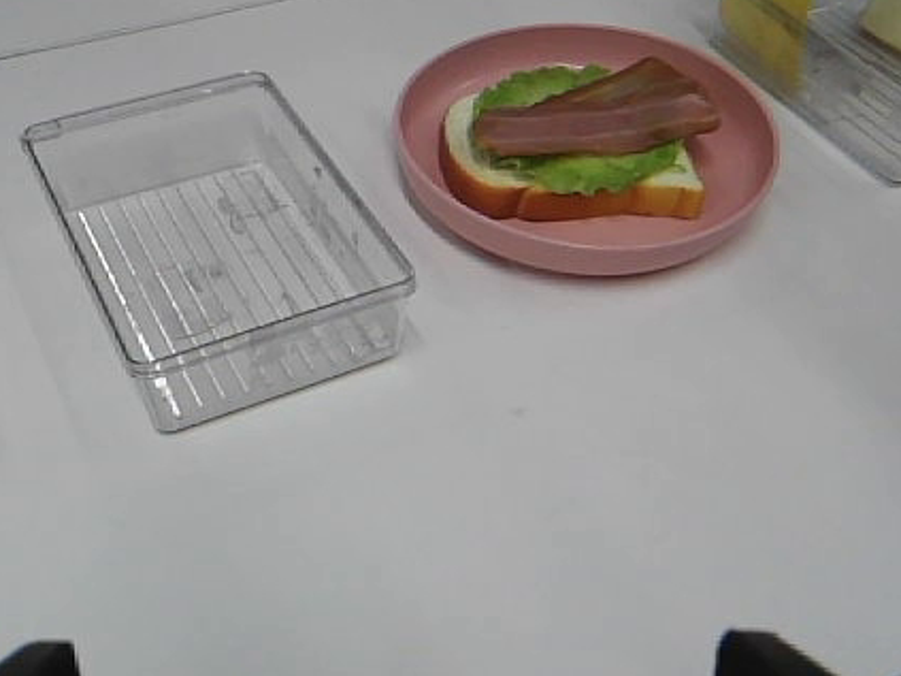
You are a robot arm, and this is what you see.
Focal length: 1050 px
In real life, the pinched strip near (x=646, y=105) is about 12.6 cm long.
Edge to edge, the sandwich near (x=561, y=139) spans 13.5 cm.
